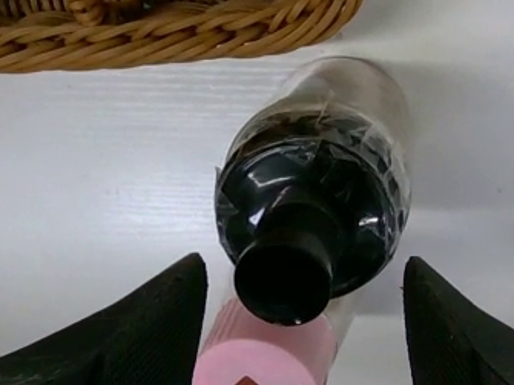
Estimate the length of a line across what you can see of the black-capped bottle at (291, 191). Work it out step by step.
Real span ≈ 5.8 cm
Opposite edges: (217, 191), (410, 191)
Span in pixels = 410 - 217 = 193 px
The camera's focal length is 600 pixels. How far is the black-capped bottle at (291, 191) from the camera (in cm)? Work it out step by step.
Depth = focal length × real span / span in pixels = 600 × 5.8 / 193 = 18.0 cm
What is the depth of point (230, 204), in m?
0.174
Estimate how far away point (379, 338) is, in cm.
31.6
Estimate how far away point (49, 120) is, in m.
0.297
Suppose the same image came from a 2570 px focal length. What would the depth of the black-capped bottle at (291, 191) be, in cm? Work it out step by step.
Depth = focal length × real span / span in pixels = 2570 × 5.8 / 193 = 77.2 cm
